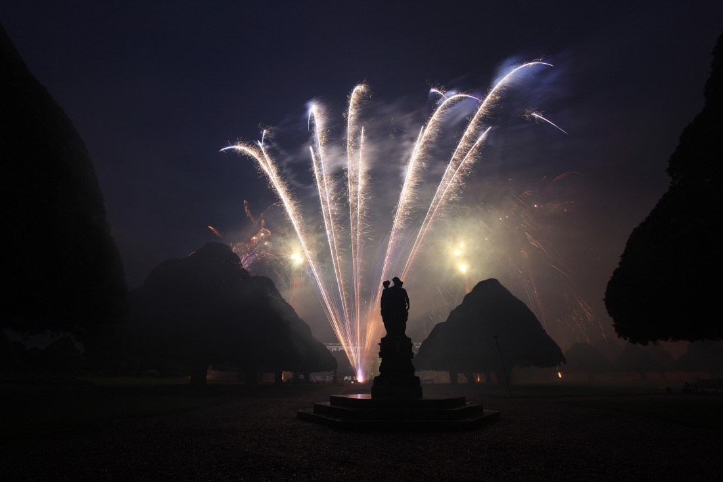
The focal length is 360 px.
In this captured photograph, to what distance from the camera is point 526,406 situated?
688 inches

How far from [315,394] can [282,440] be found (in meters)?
21.0

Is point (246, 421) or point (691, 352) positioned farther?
point (691, 352)

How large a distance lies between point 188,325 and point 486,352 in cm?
3341

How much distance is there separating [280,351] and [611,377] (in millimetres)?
72671

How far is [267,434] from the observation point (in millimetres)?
9523

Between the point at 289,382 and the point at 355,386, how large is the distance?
49.7 ft

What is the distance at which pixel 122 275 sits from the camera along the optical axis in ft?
62.6

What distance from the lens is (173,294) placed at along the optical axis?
3331 cm

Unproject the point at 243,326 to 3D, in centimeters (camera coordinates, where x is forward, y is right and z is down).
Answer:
(3322, -1097, 794)

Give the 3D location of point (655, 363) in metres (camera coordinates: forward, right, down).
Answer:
(68.69, 56.54, 23.63)

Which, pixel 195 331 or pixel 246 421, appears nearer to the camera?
pixel 246 421

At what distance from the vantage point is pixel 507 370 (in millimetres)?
42594

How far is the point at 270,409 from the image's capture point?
1566 cm

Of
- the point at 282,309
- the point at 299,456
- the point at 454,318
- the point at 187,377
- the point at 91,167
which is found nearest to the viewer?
the point at 299,456

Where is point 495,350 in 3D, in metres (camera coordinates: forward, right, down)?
(43.28, 16.20, 13.30)

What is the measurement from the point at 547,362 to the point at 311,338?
3217cm

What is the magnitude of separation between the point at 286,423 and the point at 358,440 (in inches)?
145

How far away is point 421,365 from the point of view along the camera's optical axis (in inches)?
2036

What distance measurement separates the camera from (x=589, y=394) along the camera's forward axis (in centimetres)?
2794

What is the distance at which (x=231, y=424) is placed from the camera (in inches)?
444

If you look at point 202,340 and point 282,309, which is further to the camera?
point 282,309

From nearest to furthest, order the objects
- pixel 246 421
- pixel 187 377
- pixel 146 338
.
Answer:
pixel 246 421 → pixel 146 338 → pixel 187 377
